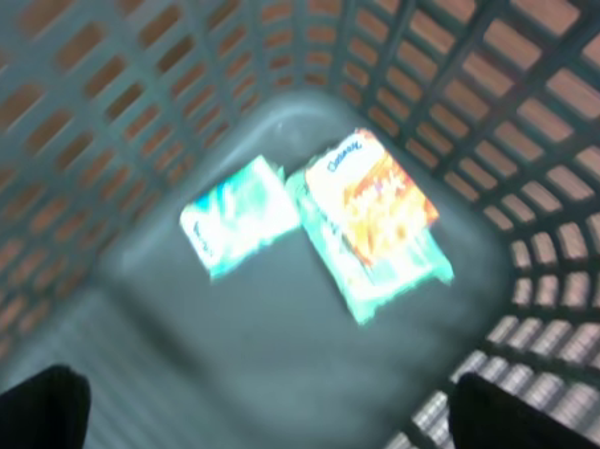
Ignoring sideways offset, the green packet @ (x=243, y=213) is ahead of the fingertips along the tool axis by 19.3 cm.
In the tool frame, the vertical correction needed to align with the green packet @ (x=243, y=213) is 3.8 cm down.
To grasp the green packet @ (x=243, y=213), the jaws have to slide left.
